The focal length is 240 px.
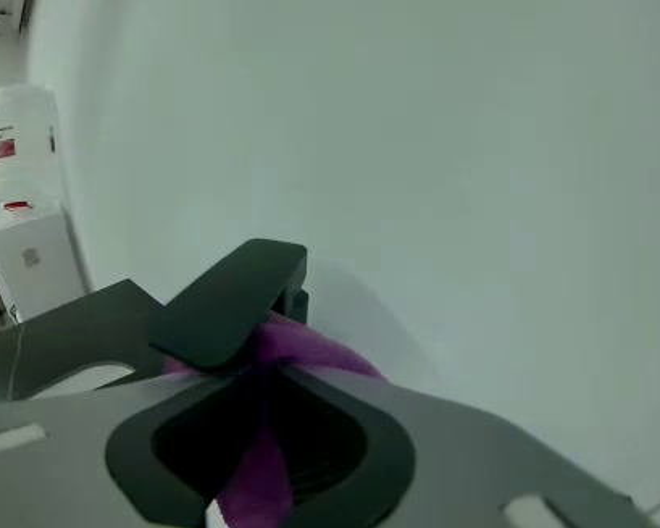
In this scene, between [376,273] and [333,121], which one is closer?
[333,121]

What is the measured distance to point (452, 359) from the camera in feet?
0.55

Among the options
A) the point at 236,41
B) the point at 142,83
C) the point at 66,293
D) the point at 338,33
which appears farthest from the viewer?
the point at 66,293

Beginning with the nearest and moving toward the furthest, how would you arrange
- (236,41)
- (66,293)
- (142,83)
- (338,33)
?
1. (338,33)
2. (236,41)
3. (142,83)
4. (66,293)

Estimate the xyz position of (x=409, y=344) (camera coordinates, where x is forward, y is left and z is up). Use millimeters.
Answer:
(179, -59, -59)

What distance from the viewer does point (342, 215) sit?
16.5 cm

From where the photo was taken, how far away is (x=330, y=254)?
18.0 cm

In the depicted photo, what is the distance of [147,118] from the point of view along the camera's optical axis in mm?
214

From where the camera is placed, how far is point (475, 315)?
15.1 cm

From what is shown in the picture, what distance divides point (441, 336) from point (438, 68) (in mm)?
165

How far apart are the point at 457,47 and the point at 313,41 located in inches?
3.52

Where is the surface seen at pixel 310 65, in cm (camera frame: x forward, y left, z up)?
(13.2, 0.7, 13.1)

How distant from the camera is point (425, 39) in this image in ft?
0.34

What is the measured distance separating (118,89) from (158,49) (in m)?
0.13

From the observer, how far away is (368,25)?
0.11m

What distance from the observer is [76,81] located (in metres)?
0.27

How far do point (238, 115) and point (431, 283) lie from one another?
0.19m

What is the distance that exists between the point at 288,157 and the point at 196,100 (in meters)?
0.12

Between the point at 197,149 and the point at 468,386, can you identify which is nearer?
the point at 468,386

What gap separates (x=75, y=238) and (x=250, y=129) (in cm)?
101.3

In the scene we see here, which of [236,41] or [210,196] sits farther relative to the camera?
[210,196]

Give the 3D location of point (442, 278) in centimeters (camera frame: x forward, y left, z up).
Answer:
(15.2, -7.1, -1.0)

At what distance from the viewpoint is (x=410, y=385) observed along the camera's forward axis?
191 millimetres
